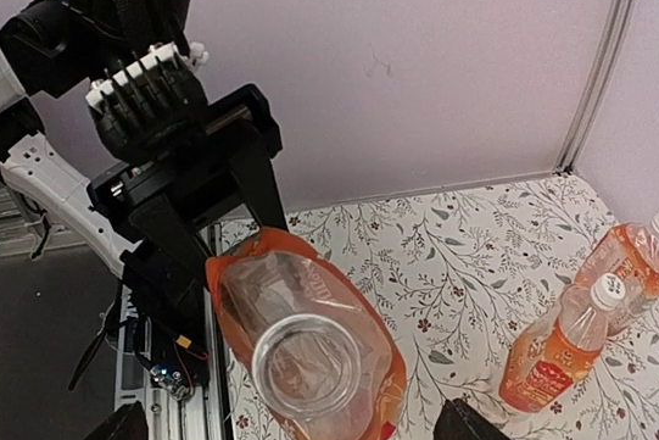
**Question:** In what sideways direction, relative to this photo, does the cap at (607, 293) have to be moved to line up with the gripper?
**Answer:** left

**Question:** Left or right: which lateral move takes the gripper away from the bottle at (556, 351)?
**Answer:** left

